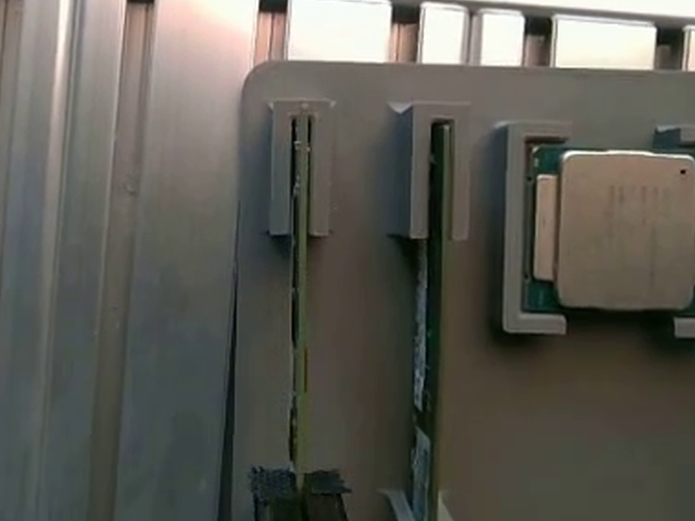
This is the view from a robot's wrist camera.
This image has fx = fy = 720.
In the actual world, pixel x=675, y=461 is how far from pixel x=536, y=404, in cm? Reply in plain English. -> The 3D distance between pixel x=675, y=461 and pixel x=536, y=404 comes to 4.4 cm.
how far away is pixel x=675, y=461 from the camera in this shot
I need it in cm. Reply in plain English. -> From the lens, pixel x=675, y=461 is about 22.4 cm away.
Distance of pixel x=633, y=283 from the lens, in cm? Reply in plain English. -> The distance from the camera to pixel x=633, y=283 is 20.4 cm.
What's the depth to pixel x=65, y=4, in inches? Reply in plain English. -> Relative to the camera, pixel x=65, y=4 sits at a depth of 8.1 in.
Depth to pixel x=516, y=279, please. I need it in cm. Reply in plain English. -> In camera coordinates, pixel x=516, y=279 has a depth of 20.4 cm.
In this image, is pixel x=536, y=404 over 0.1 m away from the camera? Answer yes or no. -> Yes
